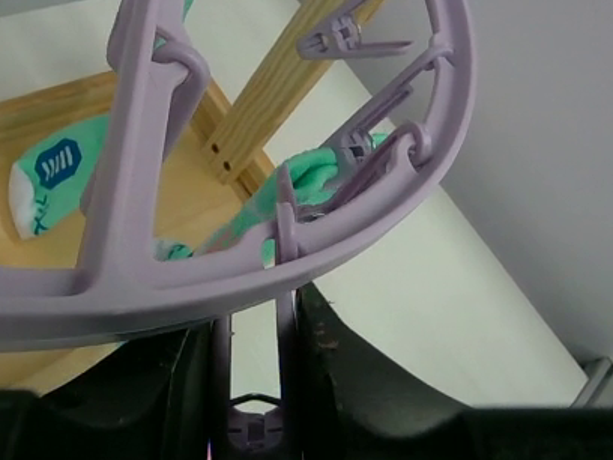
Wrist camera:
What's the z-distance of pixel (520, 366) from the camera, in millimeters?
724 millimeters.
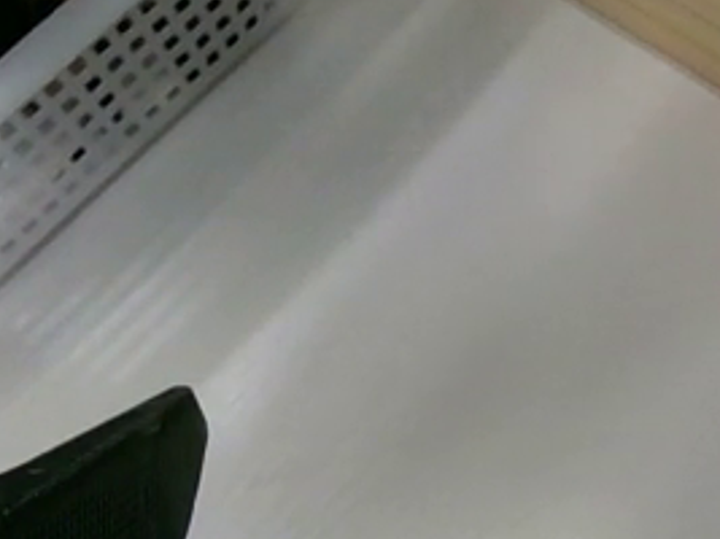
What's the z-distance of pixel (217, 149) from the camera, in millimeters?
435 millimeters.
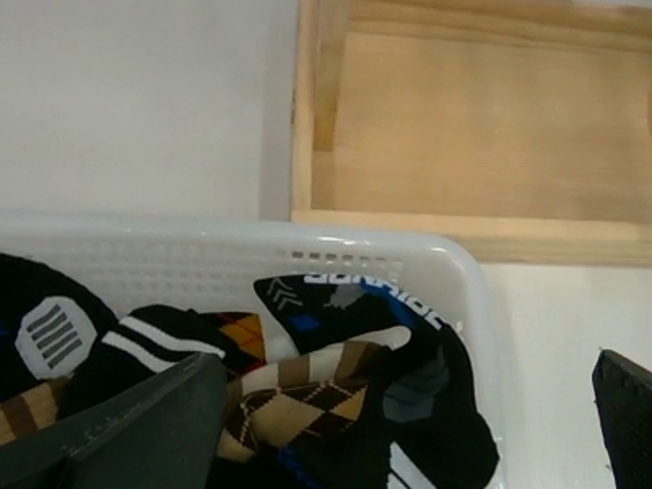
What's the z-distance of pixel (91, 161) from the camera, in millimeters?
525 millimeters.
